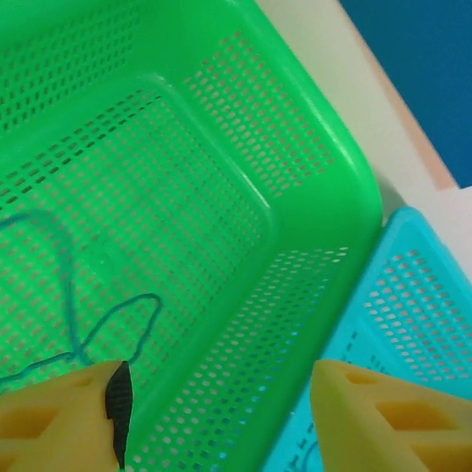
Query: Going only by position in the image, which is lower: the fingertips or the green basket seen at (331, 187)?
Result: the fingertips
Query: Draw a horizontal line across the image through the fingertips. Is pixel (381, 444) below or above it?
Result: below
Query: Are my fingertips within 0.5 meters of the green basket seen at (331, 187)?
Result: yes
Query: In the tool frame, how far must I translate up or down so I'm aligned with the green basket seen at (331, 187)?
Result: down: 0.032 meters
